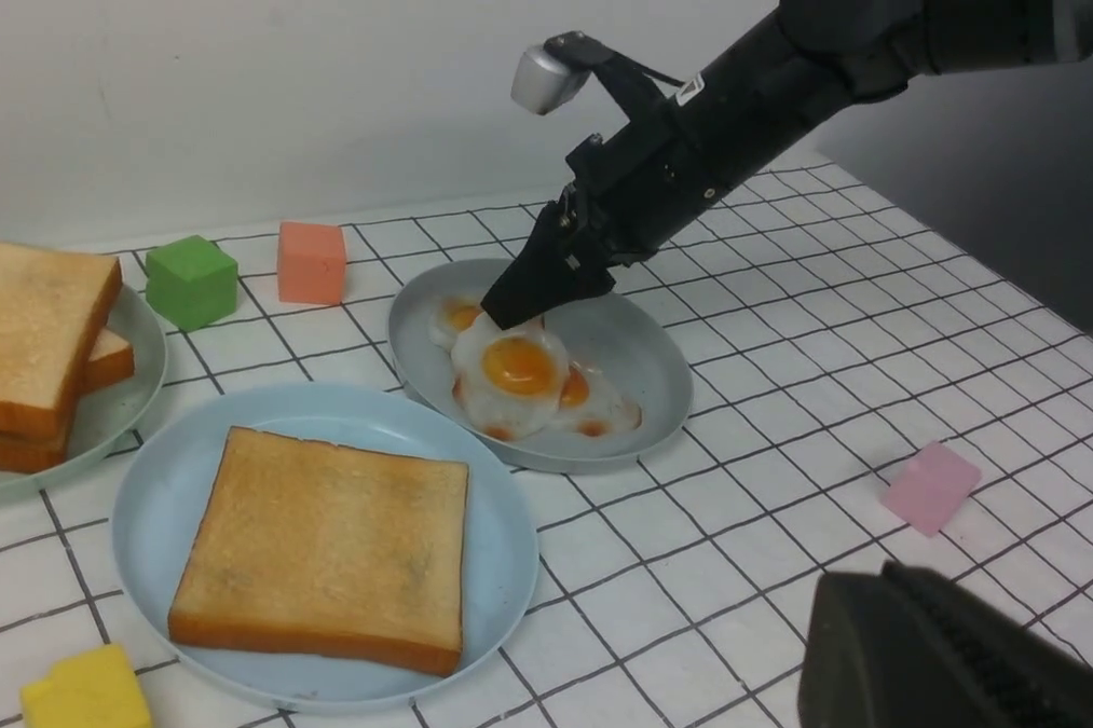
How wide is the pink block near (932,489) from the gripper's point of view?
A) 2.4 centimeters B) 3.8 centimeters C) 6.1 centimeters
B) 3.8 centimeters
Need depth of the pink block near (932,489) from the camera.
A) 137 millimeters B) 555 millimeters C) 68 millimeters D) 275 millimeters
B) 555 millimeters
